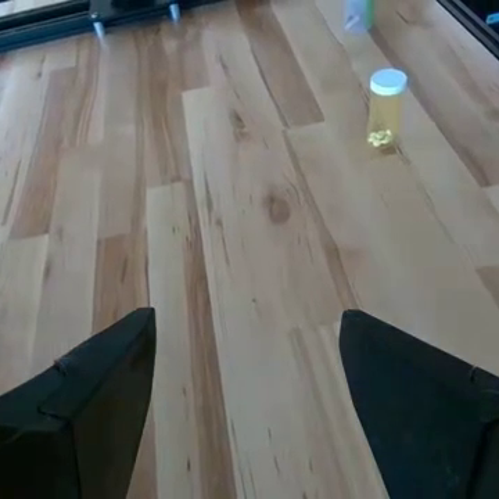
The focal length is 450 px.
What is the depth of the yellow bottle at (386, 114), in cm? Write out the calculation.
Actual size ≈ 6.6 cm
Endpoints: (384, 146), (389, 67)
Size in pixels = sqrt((389 - 384)^2 + (146 - 67)^2) = 79 px
Distance from the camera = focal length * actual size / size in pixels = 450 * 6.6 / 79 = 37.6 cm
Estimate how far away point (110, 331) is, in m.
0.089
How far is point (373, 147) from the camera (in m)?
0.394
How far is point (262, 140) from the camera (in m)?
0.424
